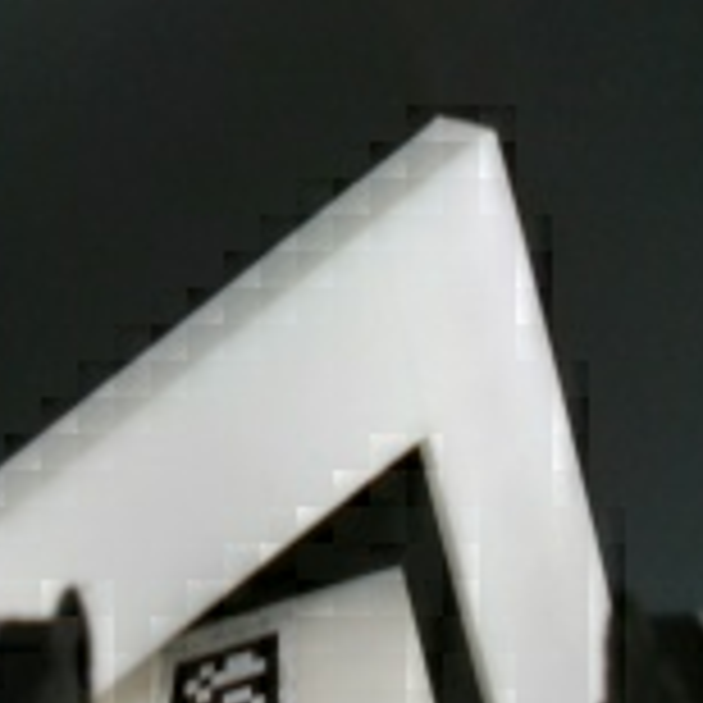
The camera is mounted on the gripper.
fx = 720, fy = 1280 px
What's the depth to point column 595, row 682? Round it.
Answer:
12 centimetres.
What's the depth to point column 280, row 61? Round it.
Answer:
13 centimetres.
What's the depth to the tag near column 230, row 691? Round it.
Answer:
13 centimetres.
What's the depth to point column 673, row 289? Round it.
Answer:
14 centimetres.
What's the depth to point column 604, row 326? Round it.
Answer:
14 centimetres.
